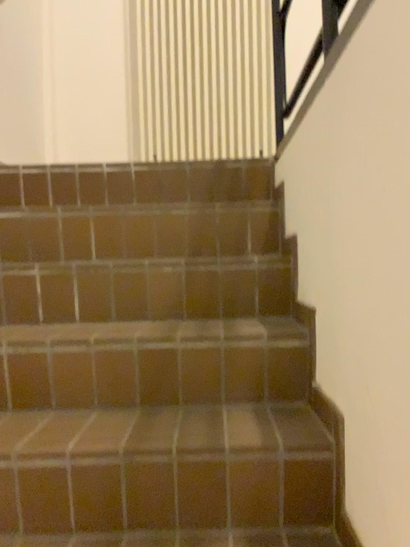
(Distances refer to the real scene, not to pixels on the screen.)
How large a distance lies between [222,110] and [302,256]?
6.49 ft

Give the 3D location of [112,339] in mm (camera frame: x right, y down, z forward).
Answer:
(-228, 161, 1459)

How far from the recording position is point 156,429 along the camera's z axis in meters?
1.31

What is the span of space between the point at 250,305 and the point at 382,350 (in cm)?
87

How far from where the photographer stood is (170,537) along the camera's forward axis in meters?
1.15

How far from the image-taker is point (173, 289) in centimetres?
180

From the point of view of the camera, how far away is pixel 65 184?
7.57 ft

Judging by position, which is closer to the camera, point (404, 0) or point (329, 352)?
point (404, 0)

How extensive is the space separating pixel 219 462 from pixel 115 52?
9.58ft

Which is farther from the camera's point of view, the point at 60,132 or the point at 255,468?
the point at 60,132

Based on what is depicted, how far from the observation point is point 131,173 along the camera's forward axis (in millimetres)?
2336

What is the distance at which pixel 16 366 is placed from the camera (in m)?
1.43

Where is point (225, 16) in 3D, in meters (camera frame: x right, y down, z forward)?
(0.11, -1.42, 3.31)

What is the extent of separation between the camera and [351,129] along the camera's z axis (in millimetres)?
1022

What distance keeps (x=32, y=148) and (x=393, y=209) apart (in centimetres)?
259

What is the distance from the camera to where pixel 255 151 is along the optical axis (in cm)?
334

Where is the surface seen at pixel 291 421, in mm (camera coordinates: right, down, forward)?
(200, 343, 1365)

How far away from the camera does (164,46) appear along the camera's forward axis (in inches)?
132

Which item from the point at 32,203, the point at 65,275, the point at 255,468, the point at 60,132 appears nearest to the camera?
the point at 255,468

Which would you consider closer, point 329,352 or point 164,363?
point 329,352

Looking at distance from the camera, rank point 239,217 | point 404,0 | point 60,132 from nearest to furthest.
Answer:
1. point 404,0
2. point 239,217
3. point 60,132

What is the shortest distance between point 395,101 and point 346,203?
0.99 feet

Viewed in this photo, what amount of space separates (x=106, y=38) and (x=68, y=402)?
2667mm
